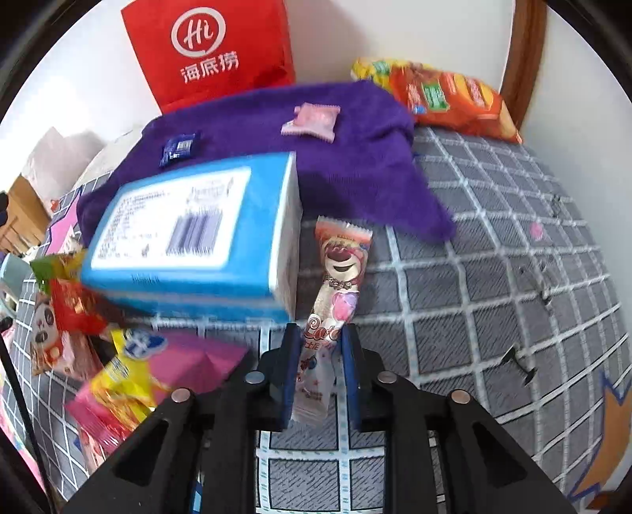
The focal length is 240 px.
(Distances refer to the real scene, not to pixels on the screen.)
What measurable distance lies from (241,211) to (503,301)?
0.174 meters

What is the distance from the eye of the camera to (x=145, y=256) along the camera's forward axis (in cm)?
10.4

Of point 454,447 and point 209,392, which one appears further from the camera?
point 209,392

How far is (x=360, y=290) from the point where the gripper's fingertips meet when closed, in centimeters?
3.9

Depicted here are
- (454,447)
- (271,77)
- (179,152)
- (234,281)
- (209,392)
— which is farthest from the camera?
(271,77)

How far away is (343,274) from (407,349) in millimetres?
58

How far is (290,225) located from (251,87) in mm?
295

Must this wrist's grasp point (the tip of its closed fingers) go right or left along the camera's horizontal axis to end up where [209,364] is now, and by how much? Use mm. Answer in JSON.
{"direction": "left", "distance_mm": 58}

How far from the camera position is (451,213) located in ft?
0.562

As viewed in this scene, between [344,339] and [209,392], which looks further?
[344,339]

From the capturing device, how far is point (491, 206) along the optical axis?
0.570ft

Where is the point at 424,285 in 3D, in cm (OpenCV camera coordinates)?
(6.7, 1.0, 14.6)

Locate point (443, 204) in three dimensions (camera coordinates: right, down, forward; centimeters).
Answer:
(10.0, -5.3, 17.6)

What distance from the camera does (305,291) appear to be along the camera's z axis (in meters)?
0.151

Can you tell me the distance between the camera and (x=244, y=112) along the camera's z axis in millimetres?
267

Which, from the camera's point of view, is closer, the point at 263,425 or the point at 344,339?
the point at 263,425

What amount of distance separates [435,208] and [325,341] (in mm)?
117

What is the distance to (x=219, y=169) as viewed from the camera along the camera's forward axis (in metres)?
0.129

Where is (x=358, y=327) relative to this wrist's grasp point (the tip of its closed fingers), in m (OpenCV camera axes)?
(0.021, -0.003, 0.009)

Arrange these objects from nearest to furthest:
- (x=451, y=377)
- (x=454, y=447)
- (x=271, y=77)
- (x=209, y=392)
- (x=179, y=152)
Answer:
1. (x=454, y=447)
2. (x=209, y=392)
3. (x=451, y=377)
4. (x=179, y=152)
5. (x=271, y=77)

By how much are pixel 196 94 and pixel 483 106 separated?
412mm

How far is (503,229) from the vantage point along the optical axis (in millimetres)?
161

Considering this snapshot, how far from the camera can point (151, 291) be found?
0.111 metres

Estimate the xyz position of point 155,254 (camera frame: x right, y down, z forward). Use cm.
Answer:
(-8.5, -0.8, 10.4)

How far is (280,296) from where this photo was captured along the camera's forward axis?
0.347 ft

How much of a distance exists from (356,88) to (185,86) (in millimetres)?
258

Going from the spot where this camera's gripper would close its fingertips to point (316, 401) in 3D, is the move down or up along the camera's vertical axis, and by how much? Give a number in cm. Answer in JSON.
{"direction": "down", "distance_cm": 2.9}
